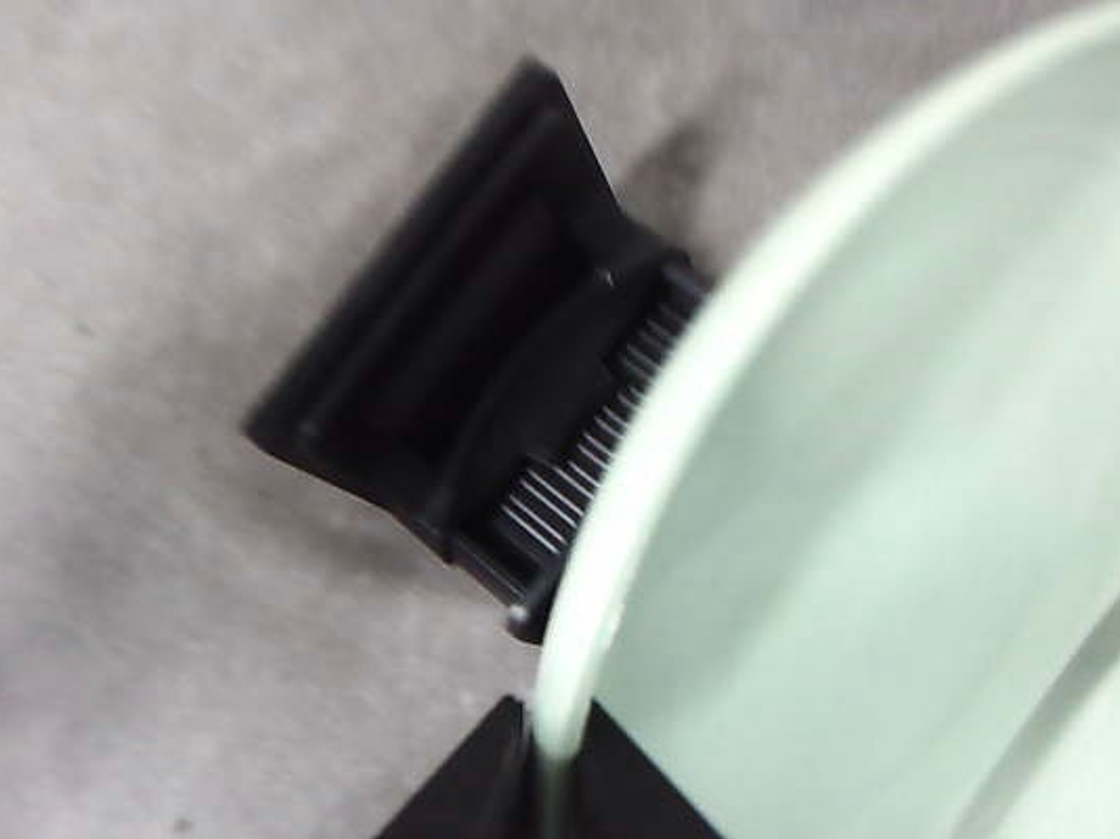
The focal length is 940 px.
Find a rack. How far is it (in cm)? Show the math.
Location: (466, 401)
Endpoints: (398, 521), (625, 212)
Apparent size = √((625 − 398)² + (521 − 212)²) = 383 px
Physical size ≈ 10.5 cm
Distance = focal length × physical size / apparent size = 940 × 10.5 / 383 = 25.8 cm
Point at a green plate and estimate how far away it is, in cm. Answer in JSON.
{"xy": [884, 632], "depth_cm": 16.9}
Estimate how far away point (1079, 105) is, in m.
0.132
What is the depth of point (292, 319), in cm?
32.4
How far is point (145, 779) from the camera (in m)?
0.310
